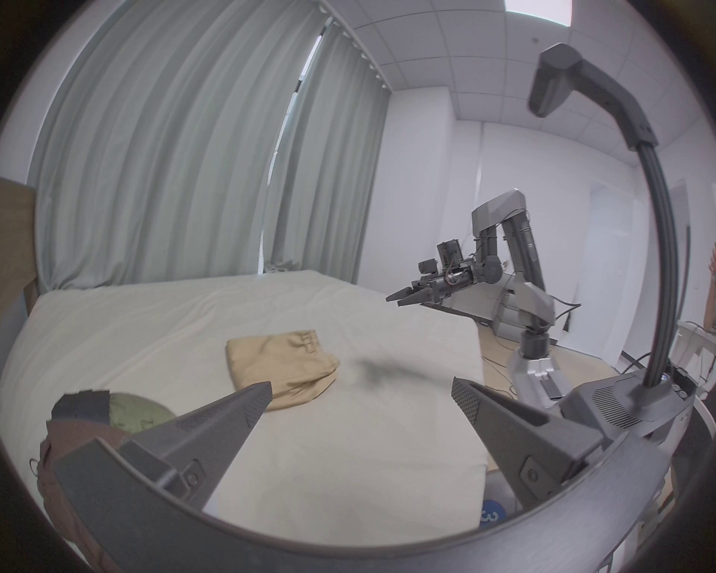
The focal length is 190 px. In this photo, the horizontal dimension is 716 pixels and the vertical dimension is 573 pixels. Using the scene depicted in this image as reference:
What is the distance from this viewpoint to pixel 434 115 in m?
1.863

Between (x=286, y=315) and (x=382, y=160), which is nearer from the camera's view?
(x=286, y=315)

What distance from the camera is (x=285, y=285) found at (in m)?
1.149

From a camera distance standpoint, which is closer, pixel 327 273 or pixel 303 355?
pixel 303 355

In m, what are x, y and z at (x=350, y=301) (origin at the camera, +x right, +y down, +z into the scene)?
(-0.040, 0.082, 1.064)

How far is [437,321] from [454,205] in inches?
84.81

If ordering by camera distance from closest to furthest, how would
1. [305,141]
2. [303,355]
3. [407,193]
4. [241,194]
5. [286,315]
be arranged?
1. [303,355]
2. [286,315]
3. [241,194]
4. [305,141]
5. [407,193]

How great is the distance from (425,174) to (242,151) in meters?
1.959

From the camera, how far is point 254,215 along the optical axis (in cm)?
119.0

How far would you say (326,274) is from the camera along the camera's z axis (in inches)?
77.60

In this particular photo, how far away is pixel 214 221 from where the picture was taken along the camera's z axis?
0.971m

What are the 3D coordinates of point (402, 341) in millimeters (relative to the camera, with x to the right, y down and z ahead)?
(167, 204, 697)

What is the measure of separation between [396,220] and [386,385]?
6.926ft

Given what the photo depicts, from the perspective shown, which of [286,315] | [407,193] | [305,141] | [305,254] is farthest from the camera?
[407,193]

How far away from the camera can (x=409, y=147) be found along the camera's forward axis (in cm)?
204.3

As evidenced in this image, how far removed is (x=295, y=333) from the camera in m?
0.543

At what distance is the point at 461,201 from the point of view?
2377 millimetres

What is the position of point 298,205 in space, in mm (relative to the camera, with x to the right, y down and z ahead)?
(-480, -656, 1447)

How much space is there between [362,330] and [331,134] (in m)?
1.759

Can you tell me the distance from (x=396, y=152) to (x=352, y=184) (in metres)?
0.823

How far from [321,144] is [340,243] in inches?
38.72

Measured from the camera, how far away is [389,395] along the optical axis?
1.361ft
